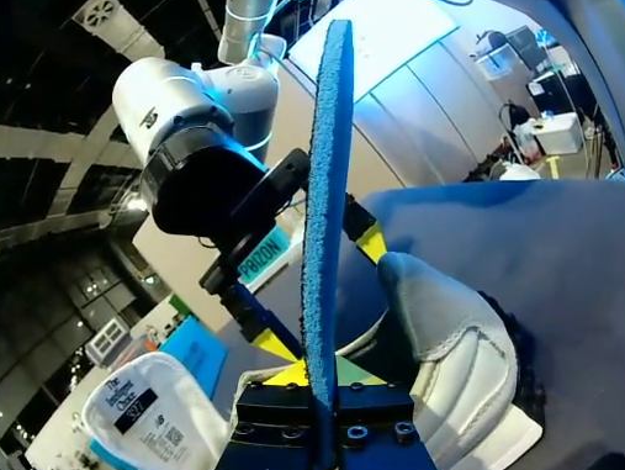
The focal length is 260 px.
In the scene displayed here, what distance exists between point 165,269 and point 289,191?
273.4 centimetres

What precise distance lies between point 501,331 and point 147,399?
18.3cm

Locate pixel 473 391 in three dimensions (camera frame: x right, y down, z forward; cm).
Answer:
(6.0, 5.7, 7.0)

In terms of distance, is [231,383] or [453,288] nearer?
[453,288]

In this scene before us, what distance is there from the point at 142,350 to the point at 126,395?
3.285m

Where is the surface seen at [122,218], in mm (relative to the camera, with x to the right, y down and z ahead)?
(-5181, -558, 5738)

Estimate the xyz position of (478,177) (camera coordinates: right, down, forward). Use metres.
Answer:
(1.514, -0.568, 2.008)

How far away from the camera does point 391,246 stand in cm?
43.0

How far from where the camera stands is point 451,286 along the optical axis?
88mm

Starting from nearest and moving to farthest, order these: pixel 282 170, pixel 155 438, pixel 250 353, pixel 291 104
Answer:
pixel 155 438 < pixel 282 170 < pixel 250 353 < pixel 291 104

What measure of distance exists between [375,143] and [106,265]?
7.313 meters

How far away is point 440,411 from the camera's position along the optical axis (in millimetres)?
67

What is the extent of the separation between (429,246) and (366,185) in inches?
69.73

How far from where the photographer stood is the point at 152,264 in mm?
2398

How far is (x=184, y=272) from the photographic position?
7.932ft

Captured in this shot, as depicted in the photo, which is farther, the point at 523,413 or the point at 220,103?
the point at 220,103

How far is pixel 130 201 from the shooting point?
5672mm

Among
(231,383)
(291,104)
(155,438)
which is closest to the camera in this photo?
(155,438)

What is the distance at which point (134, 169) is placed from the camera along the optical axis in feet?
17.843

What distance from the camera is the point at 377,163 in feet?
6.571

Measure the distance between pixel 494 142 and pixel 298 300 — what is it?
8.480 feet

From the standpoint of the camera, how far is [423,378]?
71 millimetres

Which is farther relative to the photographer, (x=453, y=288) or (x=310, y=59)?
(x=310, y=59)
